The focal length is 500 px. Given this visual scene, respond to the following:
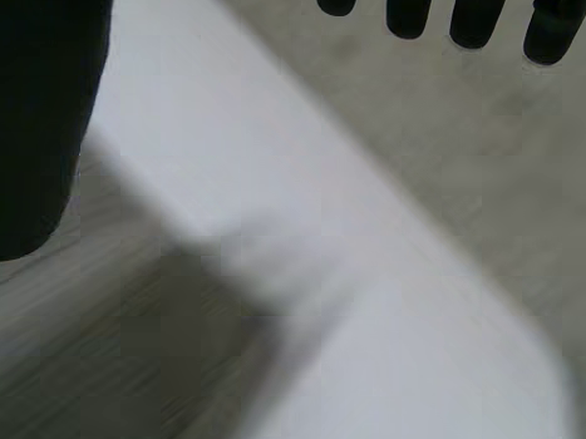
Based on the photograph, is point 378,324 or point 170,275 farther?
point 378,324

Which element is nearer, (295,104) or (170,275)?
(170,275)

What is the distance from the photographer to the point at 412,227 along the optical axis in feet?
1.745

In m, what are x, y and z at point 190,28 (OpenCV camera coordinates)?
(-0.104, -0.194, 0.502)

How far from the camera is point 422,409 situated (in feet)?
1.043

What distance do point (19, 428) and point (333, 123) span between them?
1.609 feet

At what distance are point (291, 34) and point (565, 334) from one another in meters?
0.484

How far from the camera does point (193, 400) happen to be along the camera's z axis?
0.218 m

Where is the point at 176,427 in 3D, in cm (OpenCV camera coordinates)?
(-4.7, 8.5, 20.5)

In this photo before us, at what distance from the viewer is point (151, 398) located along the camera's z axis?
0.677 ft

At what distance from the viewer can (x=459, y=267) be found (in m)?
0.545

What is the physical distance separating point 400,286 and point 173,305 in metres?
0.227

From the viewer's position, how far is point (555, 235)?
0.536 m

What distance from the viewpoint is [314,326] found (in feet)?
0.993

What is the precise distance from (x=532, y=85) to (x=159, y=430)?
488 mm

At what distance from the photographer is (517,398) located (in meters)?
0.421

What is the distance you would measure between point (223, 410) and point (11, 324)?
9.4cm

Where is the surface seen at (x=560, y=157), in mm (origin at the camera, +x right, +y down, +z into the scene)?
(286, -66, 513)

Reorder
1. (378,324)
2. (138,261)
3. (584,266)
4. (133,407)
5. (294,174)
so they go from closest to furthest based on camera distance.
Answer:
1. (133,407)
2. (138,261)
3. (378,324)
4. (294,174)
5. (584,266)

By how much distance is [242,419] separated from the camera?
22.6 cm

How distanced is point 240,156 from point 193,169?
61mm

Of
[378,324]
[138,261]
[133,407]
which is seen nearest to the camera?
[133,407]

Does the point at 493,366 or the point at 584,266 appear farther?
the point at 584,266
